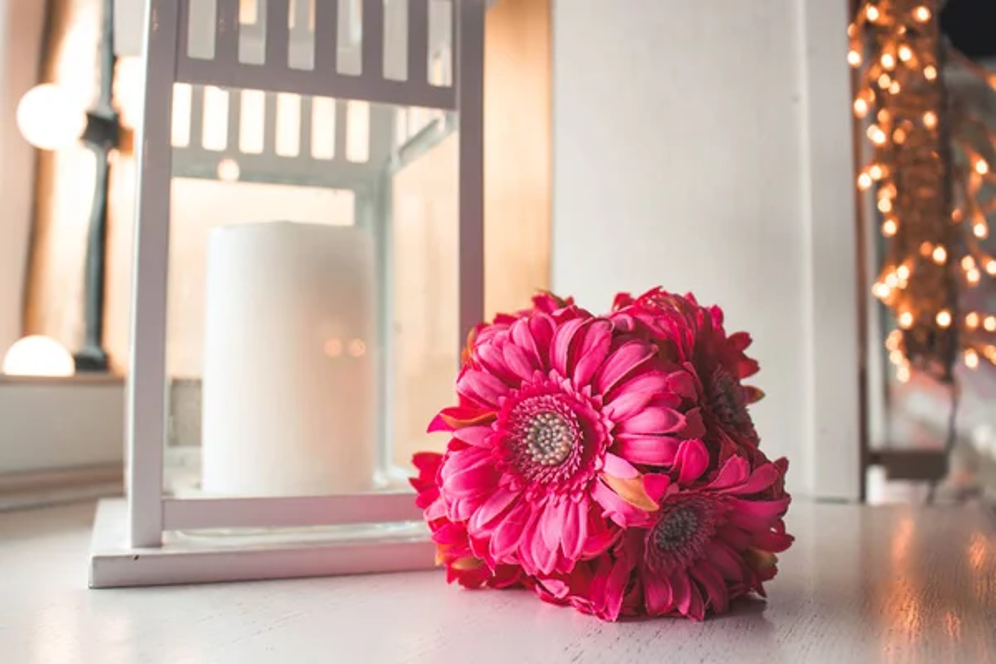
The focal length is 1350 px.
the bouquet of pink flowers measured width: 7 in
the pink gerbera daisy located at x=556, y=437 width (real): 5 in
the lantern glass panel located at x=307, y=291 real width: 6 in
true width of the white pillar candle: 4 in
